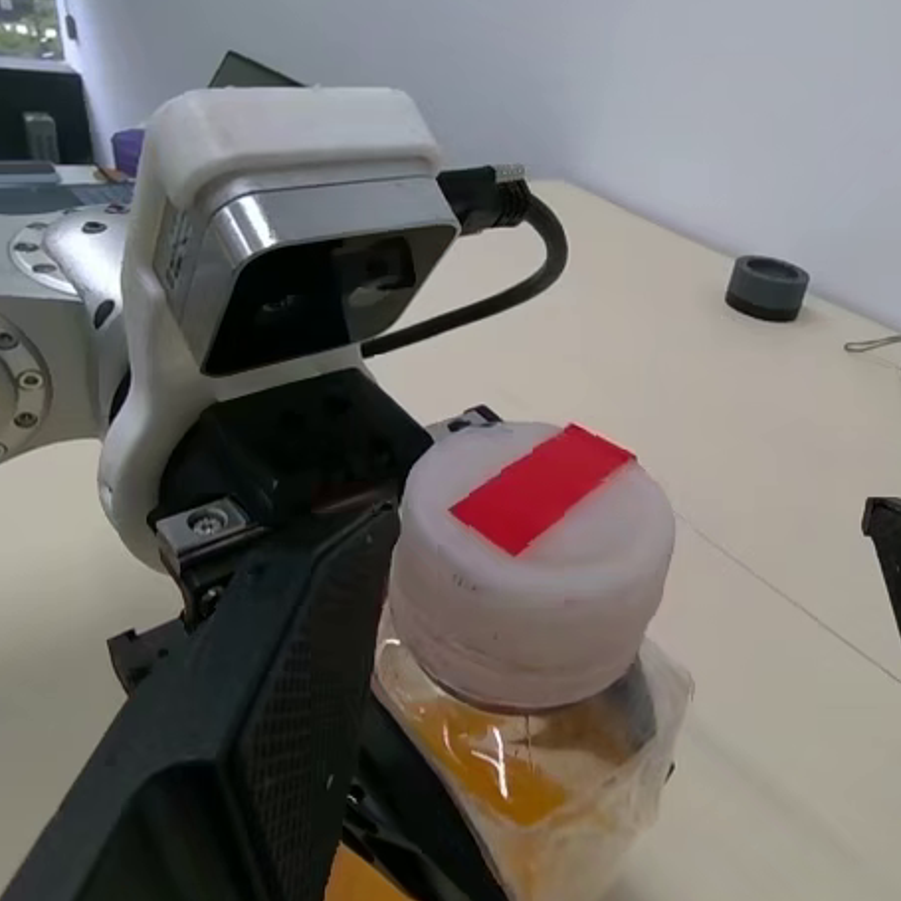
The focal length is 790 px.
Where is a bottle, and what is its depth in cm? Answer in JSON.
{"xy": [517, 668], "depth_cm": 11.5}
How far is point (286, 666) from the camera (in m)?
0.066
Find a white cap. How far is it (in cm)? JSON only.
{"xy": [535, 628], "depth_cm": 11.0}
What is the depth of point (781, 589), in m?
0.368
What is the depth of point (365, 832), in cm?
12.9
